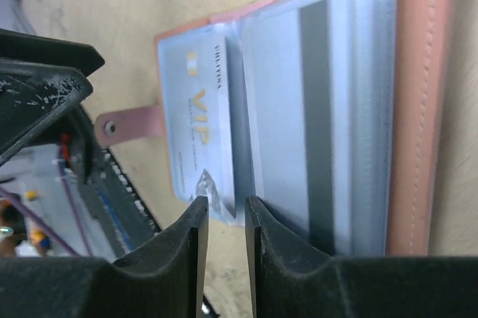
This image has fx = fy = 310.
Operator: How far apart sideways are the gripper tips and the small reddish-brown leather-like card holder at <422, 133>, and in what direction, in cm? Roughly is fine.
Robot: right: 6
